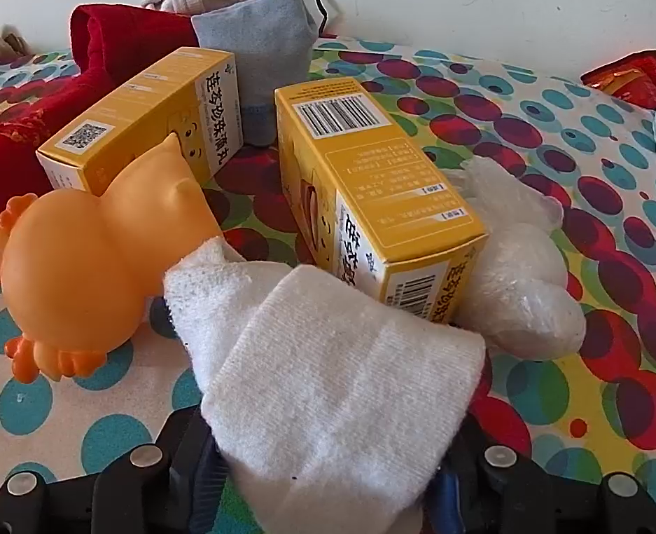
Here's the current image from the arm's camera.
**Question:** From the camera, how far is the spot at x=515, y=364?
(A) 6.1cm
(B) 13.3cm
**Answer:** (B)

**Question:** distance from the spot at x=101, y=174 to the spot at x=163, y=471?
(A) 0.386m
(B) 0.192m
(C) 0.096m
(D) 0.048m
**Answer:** (C)

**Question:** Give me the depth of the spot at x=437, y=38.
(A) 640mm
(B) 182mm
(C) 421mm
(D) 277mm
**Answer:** (D)

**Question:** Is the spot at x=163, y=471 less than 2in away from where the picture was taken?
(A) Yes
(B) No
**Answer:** (B)

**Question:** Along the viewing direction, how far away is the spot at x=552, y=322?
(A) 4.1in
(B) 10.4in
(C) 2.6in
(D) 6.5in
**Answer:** (A)

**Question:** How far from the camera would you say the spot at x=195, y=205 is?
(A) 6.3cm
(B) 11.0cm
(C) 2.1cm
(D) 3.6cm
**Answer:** (B)

